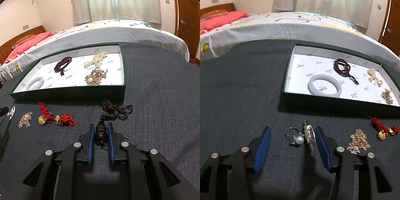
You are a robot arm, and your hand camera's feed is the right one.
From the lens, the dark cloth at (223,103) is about 164 millimeters away.
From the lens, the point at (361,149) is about 135 millimeters away.
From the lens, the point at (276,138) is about 138 millimeters away.
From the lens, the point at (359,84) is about 240 millimeters away.
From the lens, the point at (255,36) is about 452 millimeters away.
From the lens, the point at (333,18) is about 1322 millimeters away.
